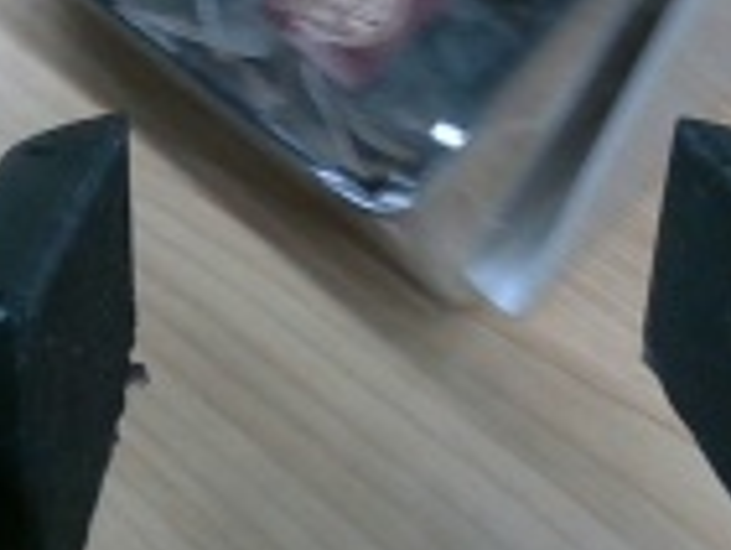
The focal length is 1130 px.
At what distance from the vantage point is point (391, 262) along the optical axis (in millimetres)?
215

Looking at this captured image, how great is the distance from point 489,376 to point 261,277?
4.5 cm

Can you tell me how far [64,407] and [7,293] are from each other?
1.2 cm

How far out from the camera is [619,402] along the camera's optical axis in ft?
0.68

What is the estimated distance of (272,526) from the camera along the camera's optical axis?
18.7 centimetres

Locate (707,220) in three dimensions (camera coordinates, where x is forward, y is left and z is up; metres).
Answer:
(0.097, -0.029, 0.005)

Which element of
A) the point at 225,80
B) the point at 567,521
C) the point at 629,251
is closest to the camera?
the point at 225,80

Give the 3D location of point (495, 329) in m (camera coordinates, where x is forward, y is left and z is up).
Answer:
(0.212, -0.023, -0.010)

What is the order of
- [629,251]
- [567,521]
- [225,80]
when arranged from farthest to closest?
[629,251] > [567,521] > [225,80]

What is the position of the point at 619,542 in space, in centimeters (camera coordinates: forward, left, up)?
(19.3, -4.1, -4.3)

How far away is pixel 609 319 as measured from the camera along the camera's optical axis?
0.22m

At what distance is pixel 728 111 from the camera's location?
0.25m

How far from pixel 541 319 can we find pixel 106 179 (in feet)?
0.44

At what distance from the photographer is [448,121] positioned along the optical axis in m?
0.15

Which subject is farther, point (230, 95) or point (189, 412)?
point (189, 412)

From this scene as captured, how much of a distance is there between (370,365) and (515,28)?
0.249 ft

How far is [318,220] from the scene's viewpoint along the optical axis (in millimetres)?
220

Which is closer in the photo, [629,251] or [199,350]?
[199,350]

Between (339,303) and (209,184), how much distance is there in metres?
0.04

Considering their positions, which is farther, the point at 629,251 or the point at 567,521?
the point at 629,251

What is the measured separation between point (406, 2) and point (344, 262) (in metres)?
0.07

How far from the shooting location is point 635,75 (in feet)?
0.58

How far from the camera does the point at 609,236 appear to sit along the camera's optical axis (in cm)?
22.6
